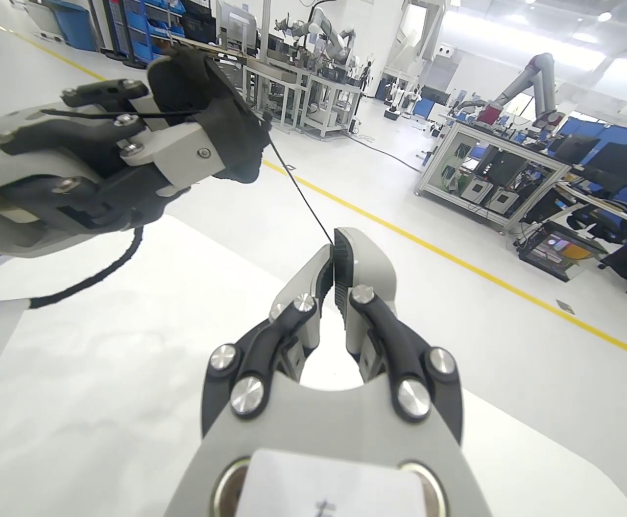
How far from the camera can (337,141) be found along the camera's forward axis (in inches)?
154.92

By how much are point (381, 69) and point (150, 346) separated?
824.3 centimetres

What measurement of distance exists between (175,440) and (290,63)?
471.9 centimetres

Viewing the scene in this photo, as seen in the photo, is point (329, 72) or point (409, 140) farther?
point (409, 140)

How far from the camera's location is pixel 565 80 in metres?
5.583

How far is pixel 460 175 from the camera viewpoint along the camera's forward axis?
289.1 centimetres

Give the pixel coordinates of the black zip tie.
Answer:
(299, 188)

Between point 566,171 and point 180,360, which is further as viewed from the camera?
point 566,171

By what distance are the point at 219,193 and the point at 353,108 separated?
3706mm

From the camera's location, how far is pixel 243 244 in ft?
4.769

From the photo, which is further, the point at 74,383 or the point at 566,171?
the point at 566,171

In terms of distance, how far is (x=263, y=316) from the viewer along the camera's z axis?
390mm

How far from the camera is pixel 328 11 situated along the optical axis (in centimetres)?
550.5

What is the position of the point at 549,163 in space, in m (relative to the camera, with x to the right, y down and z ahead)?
(2.296, -0.835, 2.312)

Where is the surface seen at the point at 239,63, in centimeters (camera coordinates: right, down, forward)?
(-149.9, -286.9, 351.2)

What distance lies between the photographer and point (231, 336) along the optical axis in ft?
1.147

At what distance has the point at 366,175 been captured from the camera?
10.029ft

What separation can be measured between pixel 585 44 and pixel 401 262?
8.200 metres
